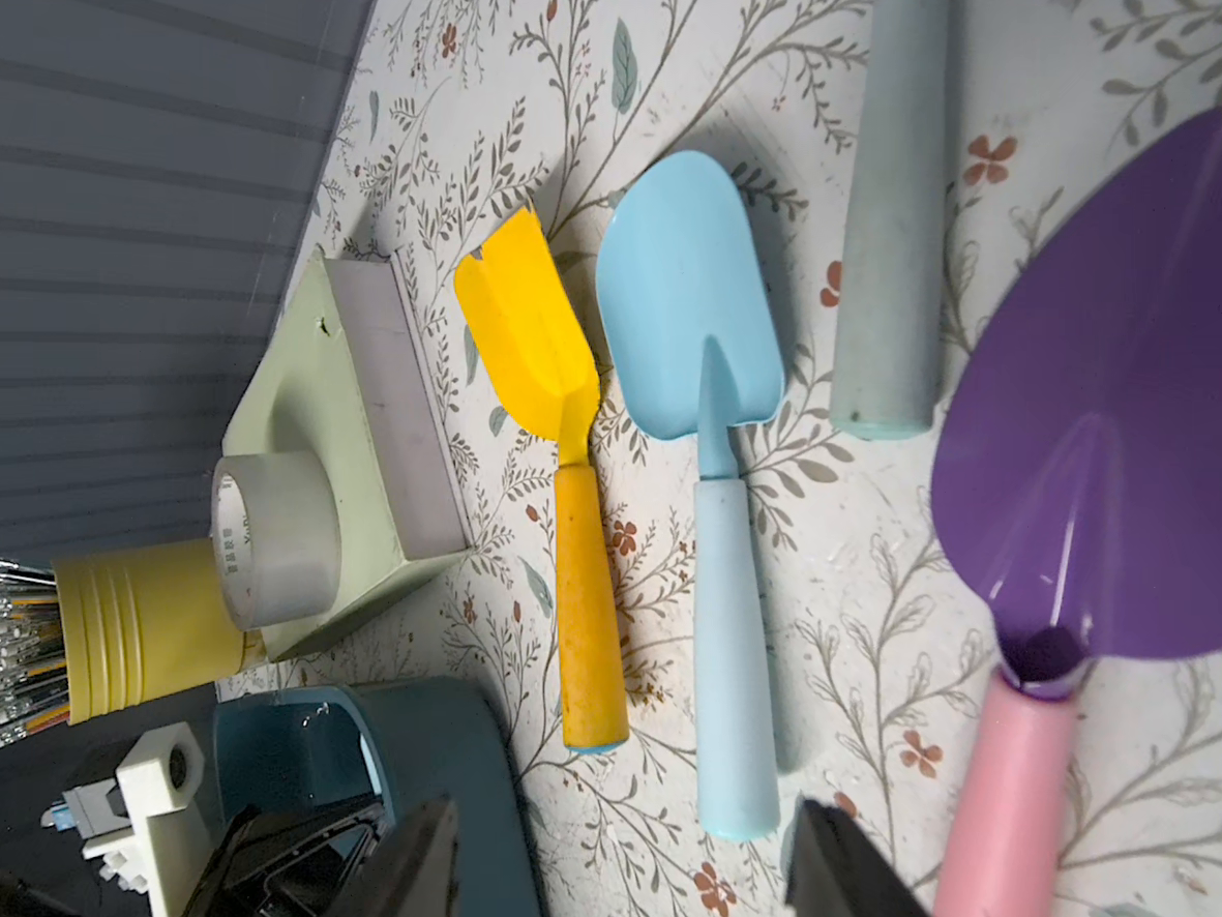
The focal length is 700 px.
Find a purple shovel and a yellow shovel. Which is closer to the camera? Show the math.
Purple shovel: pixel (1141, 470), depth ≈ 13.4 cm
Yellow shovel: pixel (507, 289), depth ≈ 30.1 cm
Compare the depths: 13.4 < 30.1
Answer: purple shovel
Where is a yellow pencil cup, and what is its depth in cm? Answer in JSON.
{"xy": [155, 638], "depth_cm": 50.7}
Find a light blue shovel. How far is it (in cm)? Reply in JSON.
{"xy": [686, 319], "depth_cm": 23.8}
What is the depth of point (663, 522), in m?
0.265
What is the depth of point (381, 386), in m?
0.372
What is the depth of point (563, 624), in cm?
27.1
